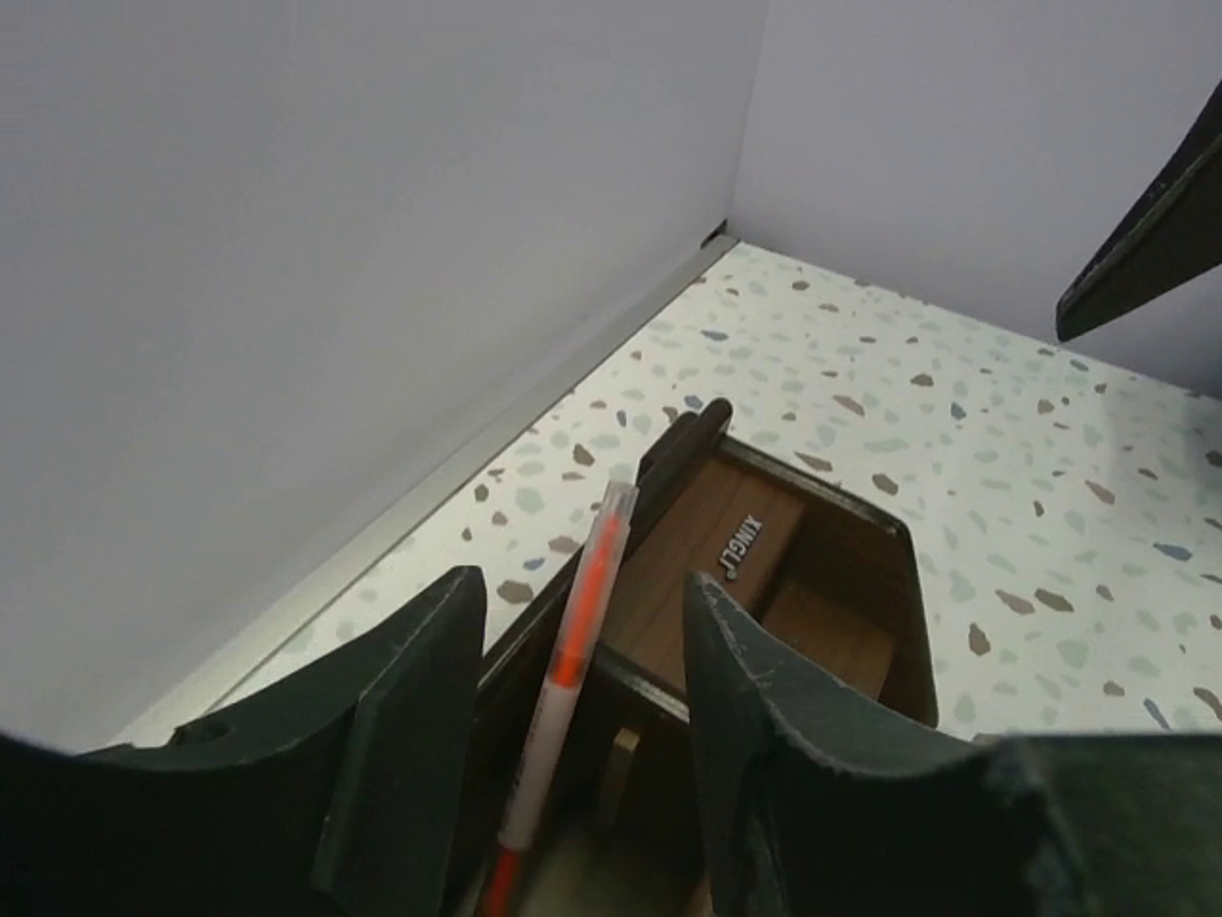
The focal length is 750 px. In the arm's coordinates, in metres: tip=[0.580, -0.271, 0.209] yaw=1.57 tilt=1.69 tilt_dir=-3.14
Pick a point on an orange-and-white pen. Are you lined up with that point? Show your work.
Orange-and-white pen: pixel (569, 673)
Going straight down, the gripper lands at: (577, 855)
Gap right in the picture ≈ -0.003 m
Gap up in the picture ≈ 0.011 m
Picture right, in the arm's axes = (cos(yaw), sin(yaw)) = (cos(1.57), sin(1.57)) = (0.001, 1.000)
Picture up, in the arm's axes = (-sin(yaw), cos(yaw)) = (-1.000, 0.001)
Move = gap right × picture right + gap up × picture up = -0.003 × (0.001, 1.000) + 0.011 × (-1.000, 0.001) = (-0.011, -0.003) m
New position = tip + move = (0.580, -0.271) + (-0.011, -0.003) = (0.569, -0.274) m
Length of the move = √((-0.011)² + (-0.003)²) = 0.011 m
Lined up (within 0.02 m)? 0.011 < 0.02, so yes
